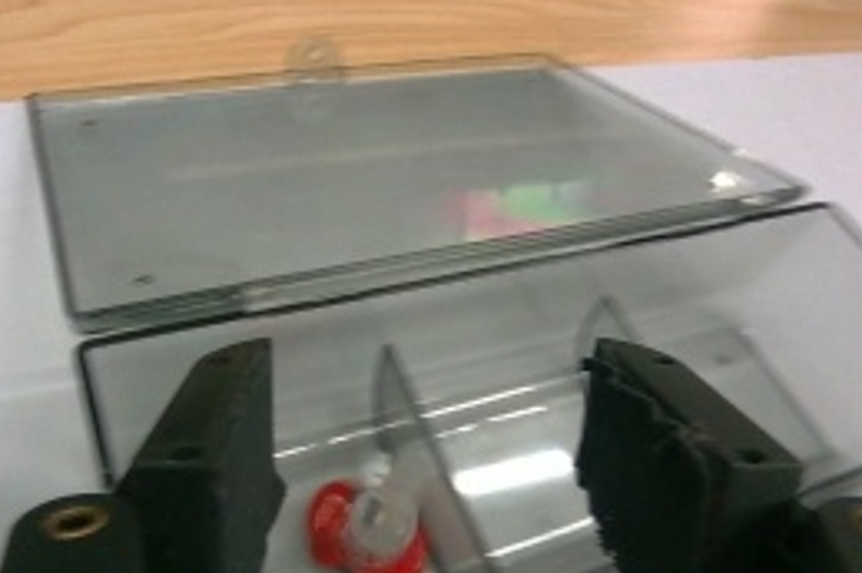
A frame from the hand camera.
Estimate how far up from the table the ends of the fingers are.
I'd estimate 5.5 centimetres.

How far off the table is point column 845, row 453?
It's 0.0 centimetres up.

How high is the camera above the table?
The camera is at 14.9 centimetres.

